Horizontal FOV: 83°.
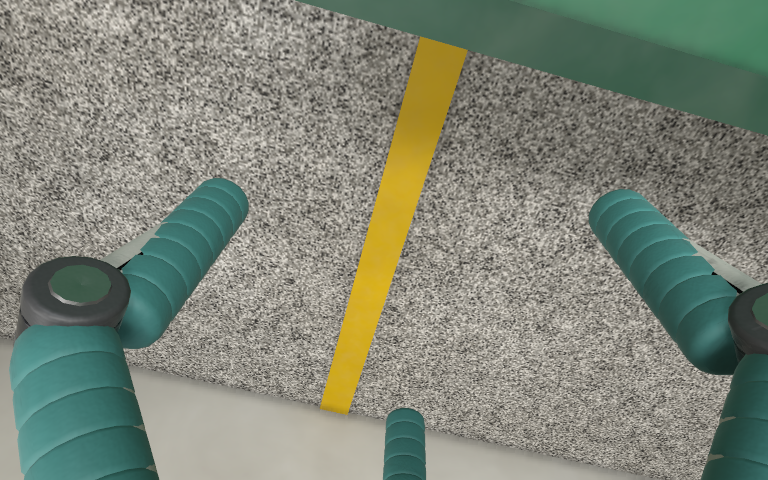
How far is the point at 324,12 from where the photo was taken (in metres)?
0.873

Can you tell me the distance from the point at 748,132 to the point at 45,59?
1538 millimetres

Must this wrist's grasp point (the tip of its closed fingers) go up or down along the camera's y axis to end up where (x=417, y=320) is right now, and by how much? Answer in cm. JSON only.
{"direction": "down", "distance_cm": 22.3}

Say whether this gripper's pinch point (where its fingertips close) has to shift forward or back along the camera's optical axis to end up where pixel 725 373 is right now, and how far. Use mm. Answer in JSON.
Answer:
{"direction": "back", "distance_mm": 56}

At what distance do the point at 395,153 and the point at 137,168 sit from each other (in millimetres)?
644

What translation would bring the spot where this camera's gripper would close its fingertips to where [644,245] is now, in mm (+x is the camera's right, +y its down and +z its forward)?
(45, -14, -40)

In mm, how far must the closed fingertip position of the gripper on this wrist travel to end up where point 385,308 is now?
1163

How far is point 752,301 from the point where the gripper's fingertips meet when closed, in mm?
79

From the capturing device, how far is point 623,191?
105 mm

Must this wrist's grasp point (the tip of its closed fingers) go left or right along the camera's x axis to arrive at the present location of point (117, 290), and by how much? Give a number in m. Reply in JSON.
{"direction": "left", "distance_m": 0.051}

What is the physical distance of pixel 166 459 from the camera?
1.272 metres

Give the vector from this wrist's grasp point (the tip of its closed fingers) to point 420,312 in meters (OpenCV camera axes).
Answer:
(0.098, 0.197, 1.147)

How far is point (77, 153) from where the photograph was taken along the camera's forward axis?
107.5 centimetres

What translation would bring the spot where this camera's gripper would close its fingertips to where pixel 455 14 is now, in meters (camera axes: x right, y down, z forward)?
(0.019, -0.101, 0.038)

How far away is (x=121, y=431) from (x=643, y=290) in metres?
0.091

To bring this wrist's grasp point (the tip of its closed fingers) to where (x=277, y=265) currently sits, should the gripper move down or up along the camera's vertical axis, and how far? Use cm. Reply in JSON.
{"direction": "down", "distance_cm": 5.6}

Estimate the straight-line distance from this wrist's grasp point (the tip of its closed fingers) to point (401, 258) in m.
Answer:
1.051

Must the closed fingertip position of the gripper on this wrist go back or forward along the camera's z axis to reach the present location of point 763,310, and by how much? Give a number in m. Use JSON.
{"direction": "back", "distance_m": 0.065}

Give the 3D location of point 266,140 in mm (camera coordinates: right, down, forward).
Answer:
(-276, -233, 1025)

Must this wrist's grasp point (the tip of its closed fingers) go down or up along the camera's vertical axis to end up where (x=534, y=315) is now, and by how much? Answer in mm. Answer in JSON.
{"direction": "down", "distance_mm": 201}
